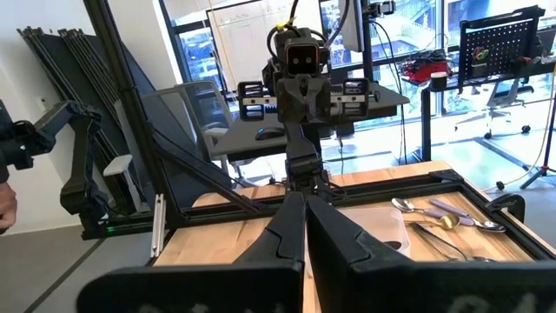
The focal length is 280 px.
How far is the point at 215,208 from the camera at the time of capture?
785 mm

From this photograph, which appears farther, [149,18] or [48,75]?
[149,18]

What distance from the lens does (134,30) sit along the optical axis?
3093 millimetres

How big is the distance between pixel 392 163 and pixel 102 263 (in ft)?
8.429

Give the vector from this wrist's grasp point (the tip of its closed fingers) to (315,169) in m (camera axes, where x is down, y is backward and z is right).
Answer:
(0.015, -0.575, 0.068)

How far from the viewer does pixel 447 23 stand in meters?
3.166

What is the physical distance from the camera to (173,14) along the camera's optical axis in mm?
3234

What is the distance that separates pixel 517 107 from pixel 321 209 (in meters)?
3.726

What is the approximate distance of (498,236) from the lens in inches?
20.23

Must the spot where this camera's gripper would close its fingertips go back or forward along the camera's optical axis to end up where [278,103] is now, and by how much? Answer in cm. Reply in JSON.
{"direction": "forward", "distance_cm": 28.7}

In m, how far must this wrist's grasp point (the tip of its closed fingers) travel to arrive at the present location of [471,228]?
0.577

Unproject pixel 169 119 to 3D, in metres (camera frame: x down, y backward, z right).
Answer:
(-0.269, -2.068, -0.834)

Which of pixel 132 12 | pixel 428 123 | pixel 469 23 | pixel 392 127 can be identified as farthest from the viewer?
pixel 392 127

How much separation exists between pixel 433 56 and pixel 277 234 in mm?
2794

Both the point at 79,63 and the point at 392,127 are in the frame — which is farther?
the point at 392,127

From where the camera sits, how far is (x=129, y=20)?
3053 millimetres

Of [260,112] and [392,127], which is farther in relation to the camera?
[392,127]

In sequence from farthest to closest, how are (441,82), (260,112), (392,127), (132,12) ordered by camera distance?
(392,127) → (132,12) → (441,82) → (260,112)

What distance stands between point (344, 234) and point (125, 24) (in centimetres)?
375.7

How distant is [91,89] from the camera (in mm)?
2646

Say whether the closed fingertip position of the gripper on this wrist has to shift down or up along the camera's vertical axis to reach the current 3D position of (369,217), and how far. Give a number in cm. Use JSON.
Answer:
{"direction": "down", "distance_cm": 11.3}

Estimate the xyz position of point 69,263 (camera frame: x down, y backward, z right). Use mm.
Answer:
(829, -2165, -1664)

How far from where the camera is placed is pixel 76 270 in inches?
80.59

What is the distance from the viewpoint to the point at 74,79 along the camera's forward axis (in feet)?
8.231

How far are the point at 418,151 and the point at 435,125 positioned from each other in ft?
2.749

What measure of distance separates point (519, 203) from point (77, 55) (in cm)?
324.2

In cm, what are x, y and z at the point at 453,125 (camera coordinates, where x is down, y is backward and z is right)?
(-34.9, -320.4, 194.3)
